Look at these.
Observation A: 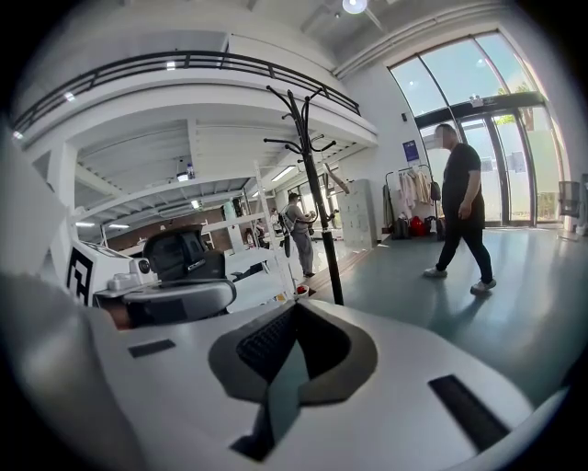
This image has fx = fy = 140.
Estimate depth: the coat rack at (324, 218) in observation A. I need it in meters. approximately 0.7 meters
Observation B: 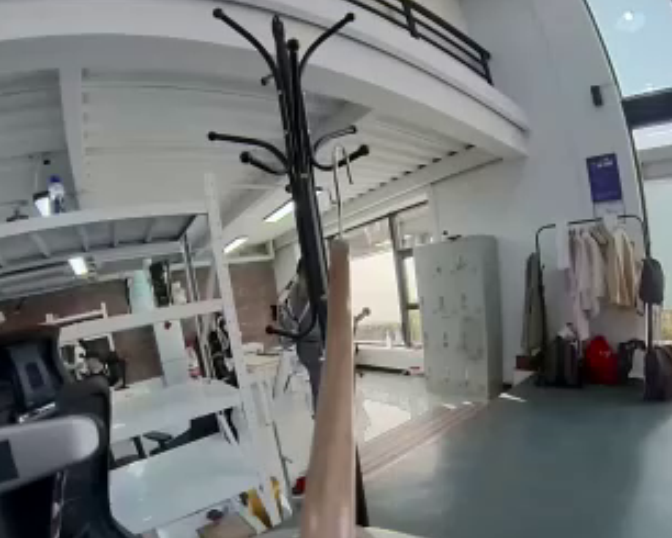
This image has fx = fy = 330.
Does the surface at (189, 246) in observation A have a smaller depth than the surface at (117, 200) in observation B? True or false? true
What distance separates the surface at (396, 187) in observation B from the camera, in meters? approximately 4.9 meters
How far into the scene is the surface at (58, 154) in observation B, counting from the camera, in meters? approximately 2.3 meters
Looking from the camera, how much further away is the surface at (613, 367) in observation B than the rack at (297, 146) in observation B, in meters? approximately 1.8 meters
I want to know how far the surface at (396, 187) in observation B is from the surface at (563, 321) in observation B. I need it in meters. approximately 2.9 meters
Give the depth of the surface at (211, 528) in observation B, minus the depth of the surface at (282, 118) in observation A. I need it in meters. 0.6 meters
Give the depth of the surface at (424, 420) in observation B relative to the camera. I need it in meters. approximately 2.7 meters
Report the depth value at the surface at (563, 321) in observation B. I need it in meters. approximately 3.0 meters
